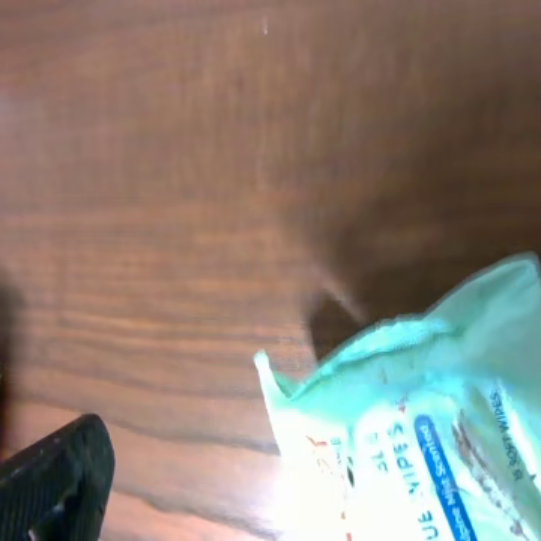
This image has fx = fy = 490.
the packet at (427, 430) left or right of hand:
Right.
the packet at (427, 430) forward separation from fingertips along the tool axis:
15 mm.
